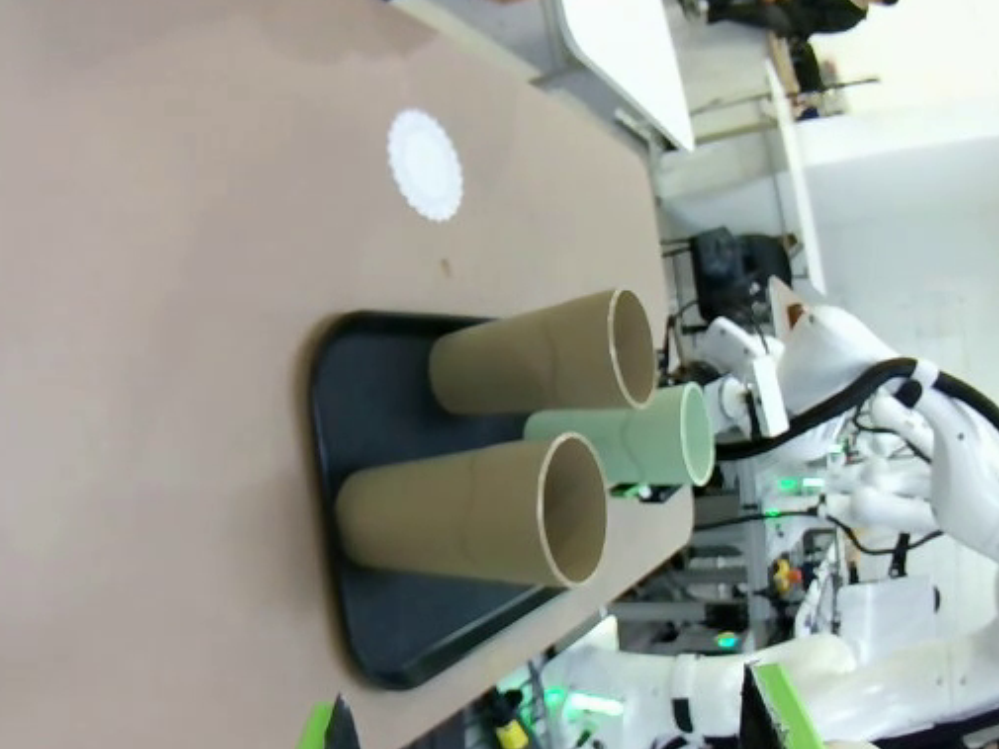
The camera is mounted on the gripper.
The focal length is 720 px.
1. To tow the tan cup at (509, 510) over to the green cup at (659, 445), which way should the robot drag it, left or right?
right
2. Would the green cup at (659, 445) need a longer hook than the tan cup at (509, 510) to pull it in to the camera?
yes
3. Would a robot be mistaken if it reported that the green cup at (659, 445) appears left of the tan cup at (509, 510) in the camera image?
yes
